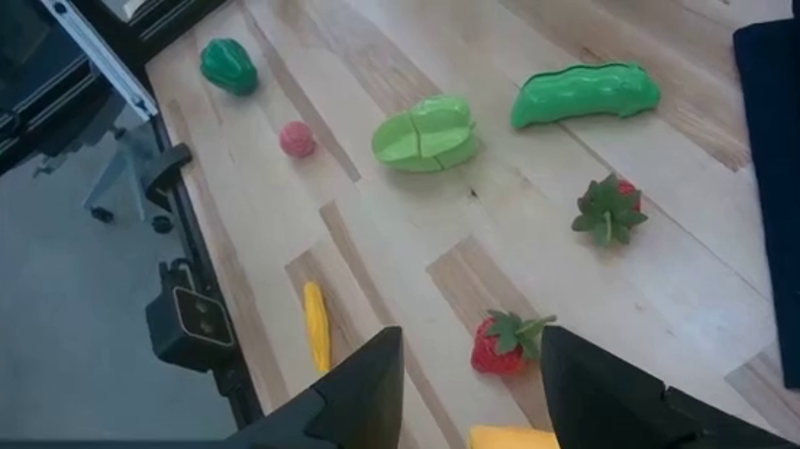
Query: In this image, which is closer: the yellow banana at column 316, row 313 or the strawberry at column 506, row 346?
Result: The strawberry
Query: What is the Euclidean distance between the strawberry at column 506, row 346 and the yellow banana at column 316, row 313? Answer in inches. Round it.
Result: 5 inches
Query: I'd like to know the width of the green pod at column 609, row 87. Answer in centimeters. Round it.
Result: 3 centimeters
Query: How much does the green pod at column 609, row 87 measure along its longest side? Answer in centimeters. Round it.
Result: 9 centimeters
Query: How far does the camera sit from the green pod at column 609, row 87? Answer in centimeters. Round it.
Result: 29 centimeters
